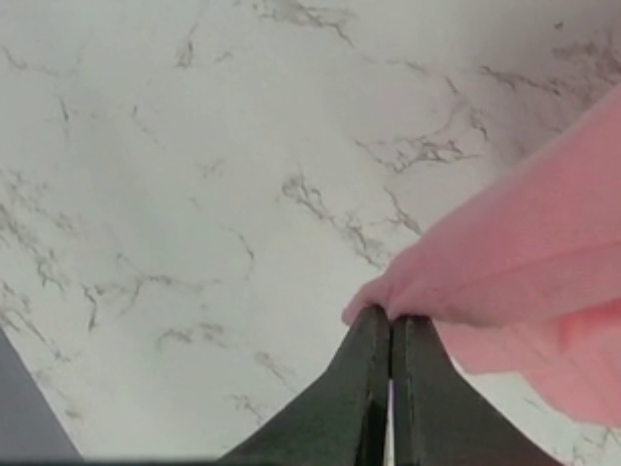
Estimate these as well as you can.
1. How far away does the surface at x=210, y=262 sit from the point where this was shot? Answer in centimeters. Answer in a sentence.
From the viewpoint of this photo, the surface at x=210, y=262 is 36.8 centimeters away.
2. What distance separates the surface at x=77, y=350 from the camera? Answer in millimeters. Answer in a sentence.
The surface at x=77, y=350 lies at roughly 416 millimeters from the camera.
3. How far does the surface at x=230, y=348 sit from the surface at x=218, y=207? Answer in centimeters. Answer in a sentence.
Between the surface at x=218, y=207 and the surface at x=230, y=348, the distance is 6.8 centimeters.
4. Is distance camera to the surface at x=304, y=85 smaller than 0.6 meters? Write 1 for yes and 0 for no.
1
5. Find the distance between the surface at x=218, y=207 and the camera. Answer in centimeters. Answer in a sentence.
The surface at x=218, y=207 has a depth from the camera of 35.8 centimeters.
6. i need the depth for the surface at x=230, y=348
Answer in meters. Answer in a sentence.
Looking through the camera, the surface at x=230, y=348 is about 0.378 meters away.
